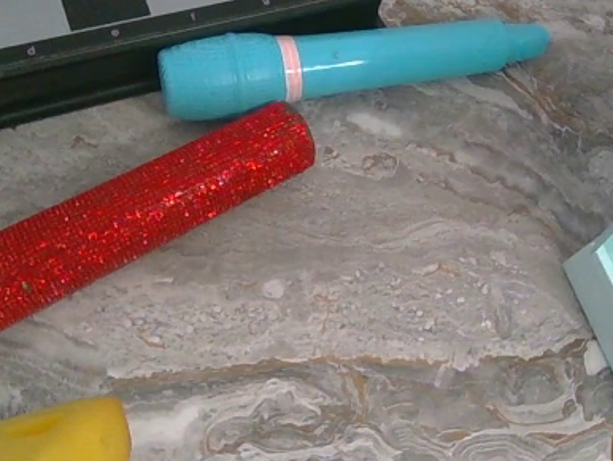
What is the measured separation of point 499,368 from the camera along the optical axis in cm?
32.1

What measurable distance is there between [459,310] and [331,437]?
94 mm

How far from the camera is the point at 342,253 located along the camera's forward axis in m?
0.333

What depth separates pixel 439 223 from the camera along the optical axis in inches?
13.60

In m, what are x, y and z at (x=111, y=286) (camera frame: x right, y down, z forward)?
(-0.094, 0.027, 0.313)

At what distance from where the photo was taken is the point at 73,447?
8.2 cm

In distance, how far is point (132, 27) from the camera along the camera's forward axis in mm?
317

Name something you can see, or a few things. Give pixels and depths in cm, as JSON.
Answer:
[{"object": "teal marker pen", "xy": [353, 62], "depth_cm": 33.6}, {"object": "red glitter microphone", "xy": [107, 231], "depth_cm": 28.2}]

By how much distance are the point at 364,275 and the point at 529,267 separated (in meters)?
0.095

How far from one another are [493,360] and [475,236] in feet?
0.225

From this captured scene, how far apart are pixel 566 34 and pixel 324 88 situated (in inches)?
7.42

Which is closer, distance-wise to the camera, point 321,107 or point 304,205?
point 304,205

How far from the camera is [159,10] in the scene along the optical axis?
1.057 ft

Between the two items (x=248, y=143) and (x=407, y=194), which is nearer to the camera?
(x=248, y=143)

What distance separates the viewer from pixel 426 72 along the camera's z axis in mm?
354

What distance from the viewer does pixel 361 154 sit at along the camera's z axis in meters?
0.354

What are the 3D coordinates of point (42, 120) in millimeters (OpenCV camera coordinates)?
(-139, -59, 338)

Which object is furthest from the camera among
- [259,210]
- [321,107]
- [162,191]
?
[321,107]
